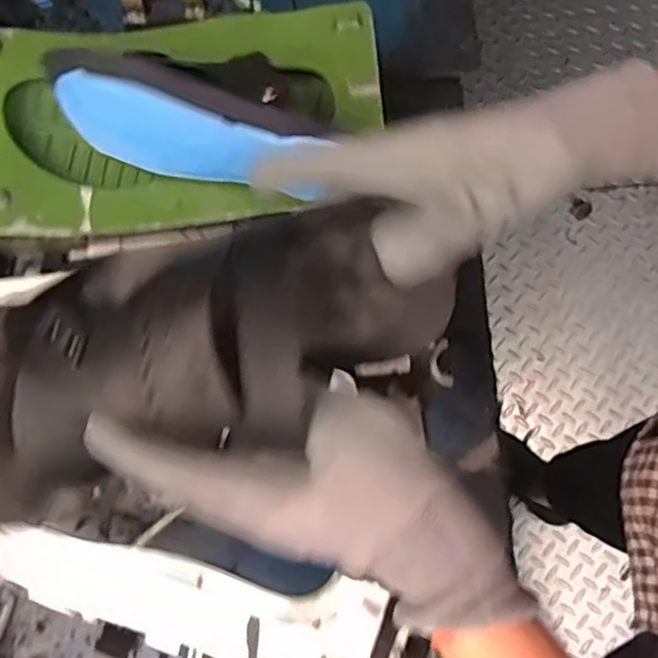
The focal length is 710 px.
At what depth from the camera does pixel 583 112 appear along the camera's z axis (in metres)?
0.33

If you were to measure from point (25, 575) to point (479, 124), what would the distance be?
411 millimetres

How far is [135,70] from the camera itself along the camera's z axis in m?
0.47

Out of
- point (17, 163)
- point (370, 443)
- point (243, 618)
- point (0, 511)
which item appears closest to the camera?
point (370, 443)

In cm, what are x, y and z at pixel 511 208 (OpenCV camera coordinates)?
(8.3, -5.5, 32.3)

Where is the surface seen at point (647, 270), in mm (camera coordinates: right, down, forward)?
(603, -110, 1330)

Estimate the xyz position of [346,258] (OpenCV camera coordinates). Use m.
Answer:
(0.009, -0.036, 0.364)

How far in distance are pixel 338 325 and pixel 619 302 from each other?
1127 mm

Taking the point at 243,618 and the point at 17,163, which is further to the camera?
the point at 17,163

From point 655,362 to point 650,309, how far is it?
10.1 centimetres

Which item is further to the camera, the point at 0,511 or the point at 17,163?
the point at 17,163

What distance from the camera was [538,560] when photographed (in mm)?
1279

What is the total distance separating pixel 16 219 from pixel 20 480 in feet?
0.88

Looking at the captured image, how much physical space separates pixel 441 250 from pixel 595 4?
1.55 metres

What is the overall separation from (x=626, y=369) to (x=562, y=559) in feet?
1.23

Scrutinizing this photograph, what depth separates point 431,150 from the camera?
1.137 feet

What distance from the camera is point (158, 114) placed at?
0.49 meters

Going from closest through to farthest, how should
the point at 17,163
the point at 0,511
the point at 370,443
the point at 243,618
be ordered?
the point at 370,443, the point at 0,511, the point at 243,618, the point at 17,163

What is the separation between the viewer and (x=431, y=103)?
730mm

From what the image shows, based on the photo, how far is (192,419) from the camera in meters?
0.30

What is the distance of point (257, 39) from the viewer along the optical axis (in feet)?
1.87

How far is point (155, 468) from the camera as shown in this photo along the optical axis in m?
0.30
